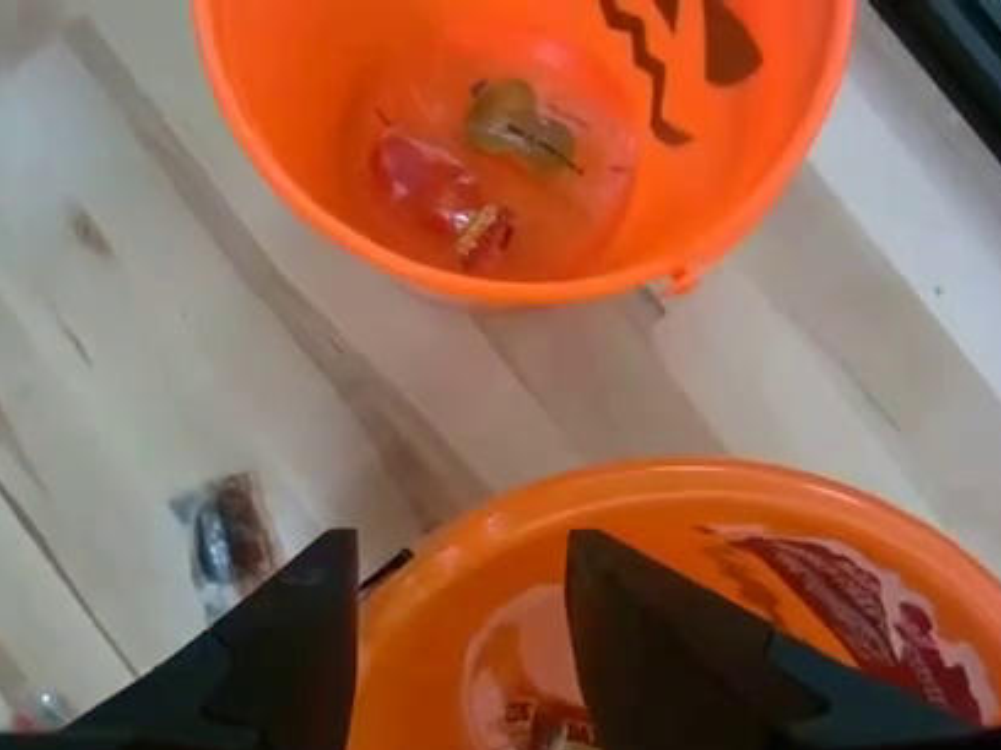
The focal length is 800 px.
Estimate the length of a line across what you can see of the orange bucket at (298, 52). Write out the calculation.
Real size: about 12.0 cm
Edge pixels: (249, 153), (805, 153)
Size in pixels = 805 - 249 = 556 px
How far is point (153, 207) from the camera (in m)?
0.293
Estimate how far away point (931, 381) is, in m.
0.282
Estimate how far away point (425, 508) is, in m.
0.287
